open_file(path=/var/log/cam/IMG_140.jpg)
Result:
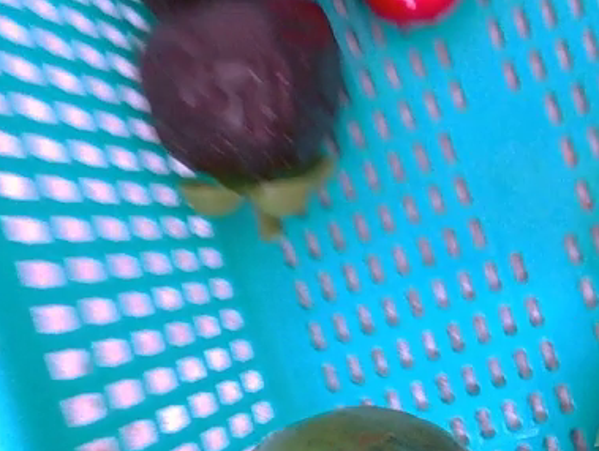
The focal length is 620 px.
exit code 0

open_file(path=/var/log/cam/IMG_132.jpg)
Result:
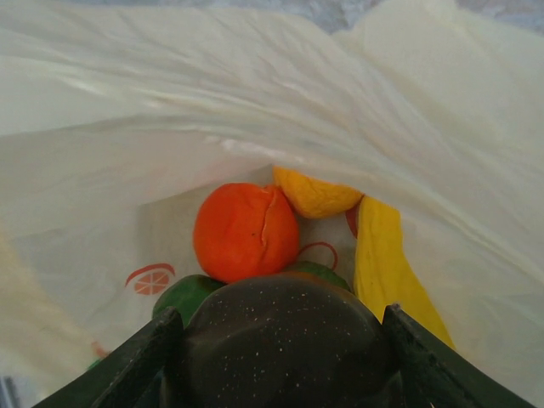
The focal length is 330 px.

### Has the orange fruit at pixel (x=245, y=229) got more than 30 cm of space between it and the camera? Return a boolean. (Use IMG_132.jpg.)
False

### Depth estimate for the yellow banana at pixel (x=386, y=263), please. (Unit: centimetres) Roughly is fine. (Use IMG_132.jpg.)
20 cm

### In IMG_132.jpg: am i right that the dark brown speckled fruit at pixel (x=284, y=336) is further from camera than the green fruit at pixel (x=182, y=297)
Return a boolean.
False

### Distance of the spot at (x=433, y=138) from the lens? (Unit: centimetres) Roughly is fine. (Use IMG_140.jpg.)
21 cm

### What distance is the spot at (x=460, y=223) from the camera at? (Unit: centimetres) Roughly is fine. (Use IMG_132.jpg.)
23 cm

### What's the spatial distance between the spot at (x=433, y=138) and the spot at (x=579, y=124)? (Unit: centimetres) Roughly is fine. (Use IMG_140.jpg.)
5 cm

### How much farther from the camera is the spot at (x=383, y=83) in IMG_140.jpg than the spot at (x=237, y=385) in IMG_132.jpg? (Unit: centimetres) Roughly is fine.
14 cm

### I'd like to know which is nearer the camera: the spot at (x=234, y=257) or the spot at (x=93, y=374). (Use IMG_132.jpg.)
The spot at (x=93, y=374)

